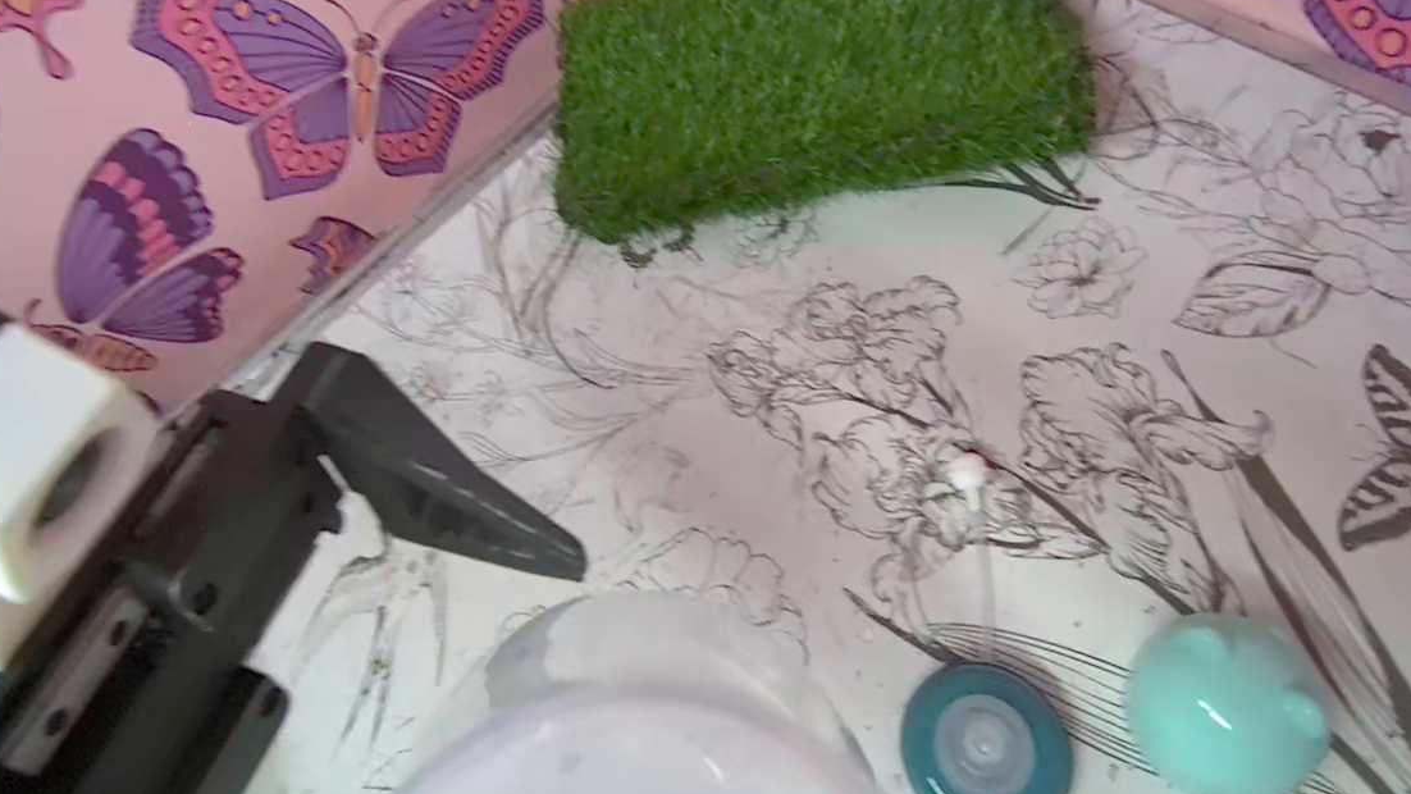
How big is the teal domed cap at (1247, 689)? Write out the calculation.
Physical size: about 6.9 cm
Edge pixels: (1161, 776), (1295, 642)
Apparent size = sqrt((1295 - 1161)^2 + (776 - 642)^2) = 190 px
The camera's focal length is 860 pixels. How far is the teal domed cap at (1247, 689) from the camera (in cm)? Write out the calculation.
Depth = focal length * physical size / apparent size = 860 * 6.9 / 190 = 31.2 cm
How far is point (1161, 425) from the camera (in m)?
0.419
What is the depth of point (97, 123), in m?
0.564
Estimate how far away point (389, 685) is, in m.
0.493
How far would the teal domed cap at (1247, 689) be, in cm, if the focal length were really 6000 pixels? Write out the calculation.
Depth = focal length * physical size / apparent size = 6000 * 6.9 / 190 = 217.9 cm
